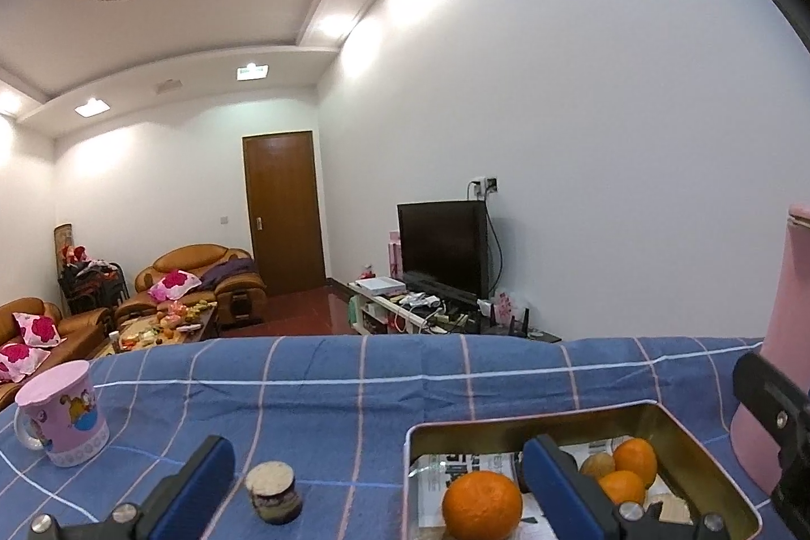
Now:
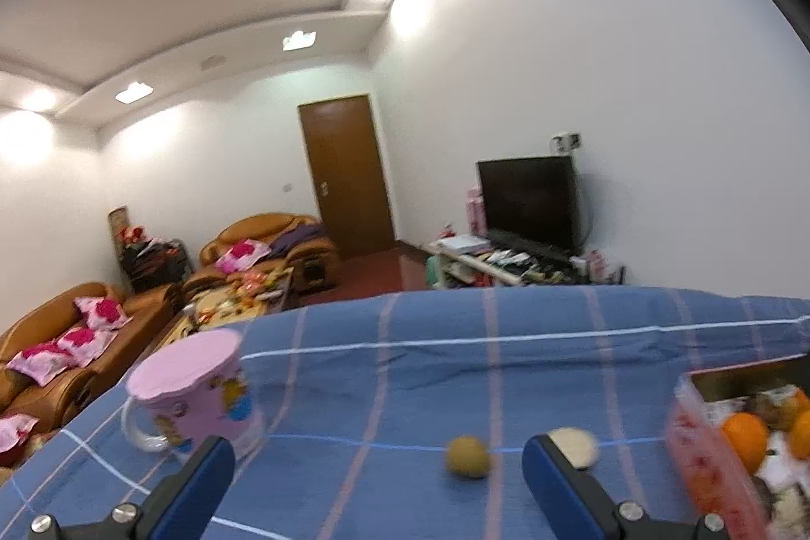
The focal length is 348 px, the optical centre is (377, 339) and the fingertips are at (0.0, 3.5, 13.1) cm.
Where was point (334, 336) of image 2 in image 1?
[162, 372]
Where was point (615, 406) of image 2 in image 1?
[359, 450]
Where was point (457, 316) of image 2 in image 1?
[245, 361]
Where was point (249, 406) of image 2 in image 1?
[92, 421]
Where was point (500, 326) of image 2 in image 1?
[272, 371]
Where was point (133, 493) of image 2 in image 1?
[17, 480]
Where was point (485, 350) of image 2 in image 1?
[258, 391]
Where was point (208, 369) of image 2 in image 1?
[60, 388]
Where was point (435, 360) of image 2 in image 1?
[221, 397]
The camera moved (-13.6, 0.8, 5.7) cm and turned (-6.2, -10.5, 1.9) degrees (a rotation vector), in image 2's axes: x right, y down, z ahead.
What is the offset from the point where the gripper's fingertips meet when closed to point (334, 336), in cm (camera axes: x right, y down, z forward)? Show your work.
Match in image 1: (162, 372)
Lens distortion: too large to triangulate
Depth: about 31.7 cm
Right of the camera = (x - centre x) * depth / focal length = (334 - 377) * 31.7 / 348 = -3.9 cm
Down from the camera = (y - centre y) * depth / focal length = (336 - 339) * 31.7 / 348 = -0.3 cm
From the fingertips = (right, down, depth) - fingertips = (-3.9, -0.3, 31.7) - (0.0, 3.5, 13.1) = (-3.9, -3.8, 18.6) cm
Would the fingertips close on that exact spot? no
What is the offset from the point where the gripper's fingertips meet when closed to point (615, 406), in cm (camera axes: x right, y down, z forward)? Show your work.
Match in image 1: (359, 450)
Lens distortion: too large to triangulate
Depth: about 20.9 cm
Right of the camera: about 17.5 cm
Down from the camera: about 4.9 cm
From the fingertips = (right, down, depth) - fingertips = (17.5, 4.9, 20.9) - (0.0, 3.5, 13.1) = (17.5, 1.4, 7.8) cm
Would the fingertips close on that exact spot? no
